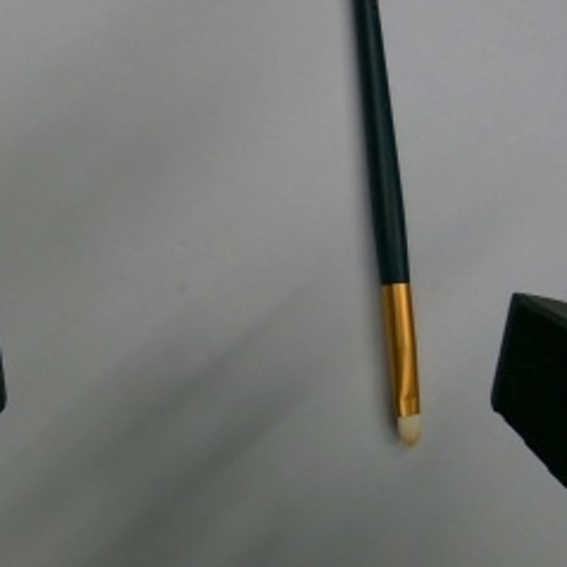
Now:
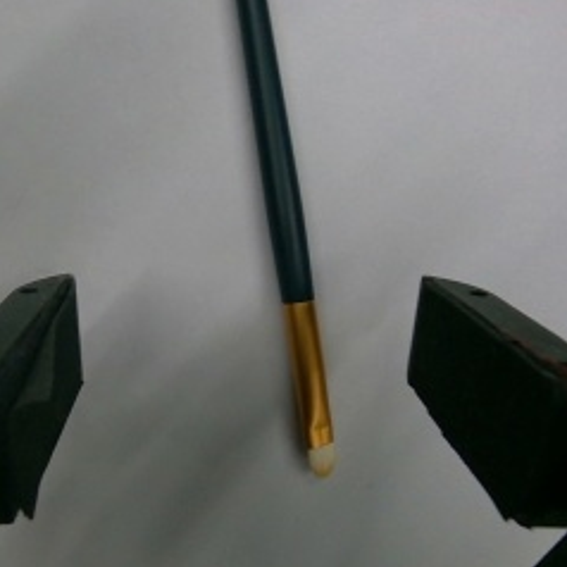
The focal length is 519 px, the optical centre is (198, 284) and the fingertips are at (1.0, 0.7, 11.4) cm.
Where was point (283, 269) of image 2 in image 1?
[383, 253]
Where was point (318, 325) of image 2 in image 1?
[412, 305]
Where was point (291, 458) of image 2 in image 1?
[381, 425]
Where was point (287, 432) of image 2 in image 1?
[378, 400]
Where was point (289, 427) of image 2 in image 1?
[380, 394]
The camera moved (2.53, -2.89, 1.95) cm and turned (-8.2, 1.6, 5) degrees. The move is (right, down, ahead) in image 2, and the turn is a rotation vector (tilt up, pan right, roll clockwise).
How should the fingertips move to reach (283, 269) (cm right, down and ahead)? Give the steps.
Same point in image 1: (383, 253)
Lens distortion: small
Without the rotation = (383, 253) rotated by (8.2, -1.6, -5) degrees = (364, 162)
Disparity in y = 162 - 269 = -107 px
Pixels from centre = 162 - 284 = -122 px
Depth = (focal length * move down - pixels from centre * move ahead) / disparity = (519 * (-2.89) - (-122) * 1.95) / (-107) = (-1499.91 - (-237.9)) / (-107) = -1262.01 / (-107) = 11.8 cm
Right of the camera = (x - centre x) * depth / focal length = (283 - 198) * 11.8 / 519 = 1.9 cm
Down from the camera = (y - centre y) * depth / focal length = (269 - 284) * 11.8 / 519 = -0.3 cm
Offset = (right, down, depth) - fingertips = (1.9, -0.3, 11.8) - (1.0, 0.7, 11.4) = (0.9, -1.0, 0.4) cm
Is that point where the fingertips would close? maybe
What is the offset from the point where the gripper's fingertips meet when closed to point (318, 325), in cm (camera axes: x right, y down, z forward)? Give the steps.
Same point in image 1: (412, 305)
Lens distortion: small
Without the rotation = (412, 305) rotated by (8.2, -1.6, -5) degrees = (394, 213)
Disparity in y = 213 - 325 = -112 px
Pixels from centre = 213 - 284 = -71 px
Depth = (focal length * move down - pixels from centre * move ahead) / disparity = (519 * (-2.89) - (-71) * 1.95) / (-112) = (-1499.91 - (-138.45)) / (-112) = -1361.46 / (-112) = 12.2 cm
Right of the camera = (x - centre x) * depth / focal length = (318 - 198) * 12.2 / 519 = 2.8 cm
Down from the camera = (y - centre y) * depth / focal length = (325 - 284) * 12.2 / 519 = 1.0 cm
Offset = (right, down, depth) - fingertips = (2.8, 1.0, 12.2) - (1.0, 0.7, 11.4) = (1.8, 0.3, 0.8) cm
Is that point where the fingertips would close? maybe
